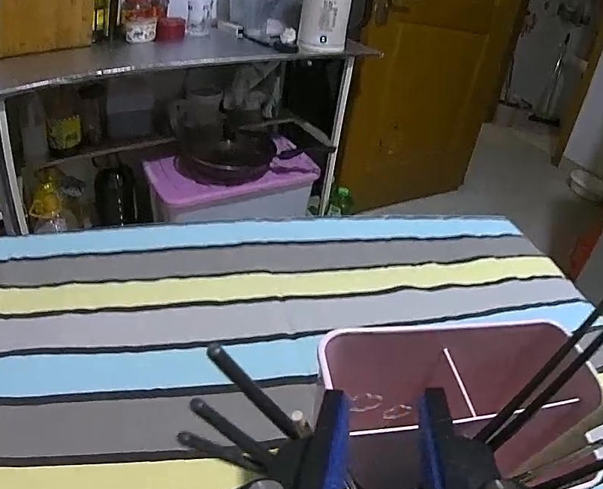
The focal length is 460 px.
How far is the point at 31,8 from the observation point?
1076 mm

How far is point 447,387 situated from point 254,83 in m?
1.426

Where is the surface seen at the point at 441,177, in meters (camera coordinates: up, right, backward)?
(0.327, 0.658, -2.111)

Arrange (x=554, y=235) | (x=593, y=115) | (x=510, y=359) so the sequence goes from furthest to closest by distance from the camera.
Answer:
(x=593, y=115) → (x=554, y=235) → (x=510, y=359)

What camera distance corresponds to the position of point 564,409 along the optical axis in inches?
8.38

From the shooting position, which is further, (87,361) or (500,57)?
(500,57)

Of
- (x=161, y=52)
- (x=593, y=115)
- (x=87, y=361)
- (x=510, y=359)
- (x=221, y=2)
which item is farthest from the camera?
(x=593, y=115)

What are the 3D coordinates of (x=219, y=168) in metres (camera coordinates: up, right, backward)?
(0.224, -0.244, -1.339)

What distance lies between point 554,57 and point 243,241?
3920 millimetres

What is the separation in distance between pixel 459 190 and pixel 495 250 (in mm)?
1787

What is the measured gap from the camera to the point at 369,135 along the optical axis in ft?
5.552

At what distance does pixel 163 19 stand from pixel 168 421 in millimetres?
1341

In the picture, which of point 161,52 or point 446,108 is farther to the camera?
point 446,108

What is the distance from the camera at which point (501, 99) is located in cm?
324.9

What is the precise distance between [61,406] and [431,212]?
6.177ft

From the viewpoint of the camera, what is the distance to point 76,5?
1.136 metres

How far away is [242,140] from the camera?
1409 millimetres

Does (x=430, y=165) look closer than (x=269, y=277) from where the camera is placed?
No

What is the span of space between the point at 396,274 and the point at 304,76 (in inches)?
53.26

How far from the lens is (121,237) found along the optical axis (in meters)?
0.510

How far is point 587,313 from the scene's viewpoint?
0.452 meters

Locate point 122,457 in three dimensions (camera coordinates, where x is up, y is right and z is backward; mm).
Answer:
(-144, -132, -283)

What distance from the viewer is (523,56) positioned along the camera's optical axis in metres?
3.179
